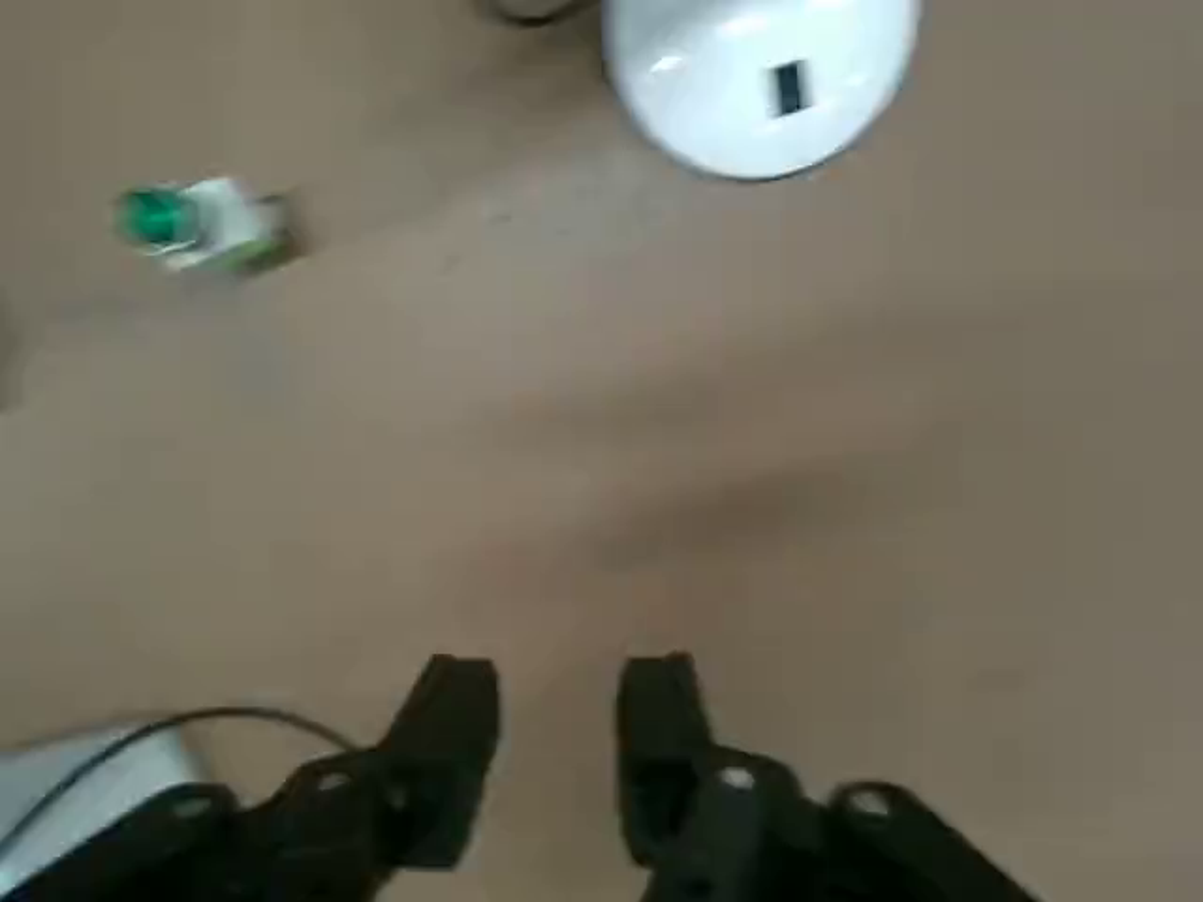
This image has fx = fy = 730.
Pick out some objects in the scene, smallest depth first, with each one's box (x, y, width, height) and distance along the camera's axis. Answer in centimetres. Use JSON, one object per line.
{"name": "small white green bottle", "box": [118, 177, 170, 95], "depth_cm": 32.1}
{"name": "white round lamp base", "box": [605, 0, 316, 179], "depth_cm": 33.6}

